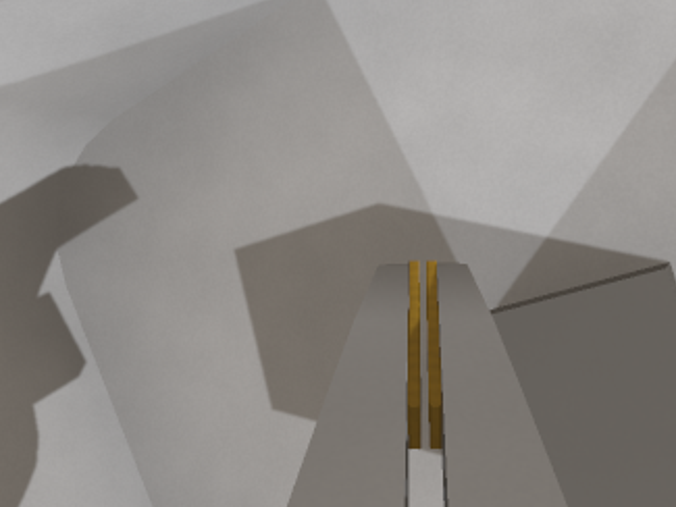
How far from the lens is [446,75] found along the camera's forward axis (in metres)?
0.182

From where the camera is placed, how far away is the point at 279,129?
0.656ft

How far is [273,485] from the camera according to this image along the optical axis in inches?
7.96

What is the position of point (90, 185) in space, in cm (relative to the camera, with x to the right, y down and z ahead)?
(-6.6, -1.9, 22.4)

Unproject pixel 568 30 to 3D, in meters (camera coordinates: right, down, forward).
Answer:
(0.051, -0.049, 0.170)

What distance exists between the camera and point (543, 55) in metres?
0.173

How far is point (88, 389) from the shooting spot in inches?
8.53

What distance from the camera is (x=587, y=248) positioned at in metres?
0.170

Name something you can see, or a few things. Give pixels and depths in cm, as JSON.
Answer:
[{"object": "bin", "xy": [541, 111], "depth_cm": 17.3}, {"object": "cube", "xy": [620, 402], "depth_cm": 13.1}]

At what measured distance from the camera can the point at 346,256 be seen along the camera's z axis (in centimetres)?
19.3

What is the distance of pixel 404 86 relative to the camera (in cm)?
18.6
